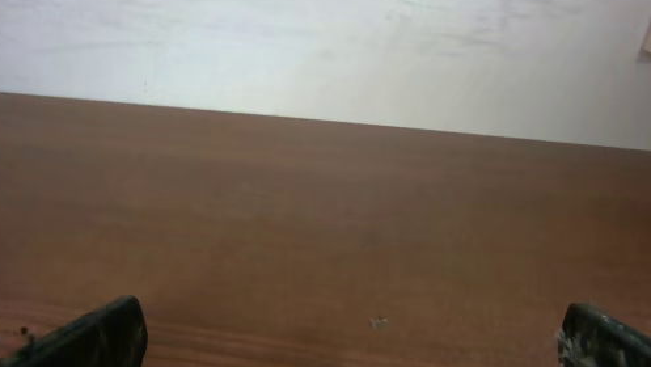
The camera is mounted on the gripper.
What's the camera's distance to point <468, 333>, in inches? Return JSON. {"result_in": 12.0}
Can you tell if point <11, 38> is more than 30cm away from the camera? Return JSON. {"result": true}
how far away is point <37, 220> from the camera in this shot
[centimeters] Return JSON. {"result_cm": 40.5}
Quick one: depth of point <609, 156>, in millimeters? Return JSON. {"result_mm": 567}
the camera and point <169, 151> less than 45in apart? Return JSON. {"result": true}
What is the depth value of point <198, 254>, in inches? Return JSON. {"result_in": 14.6}
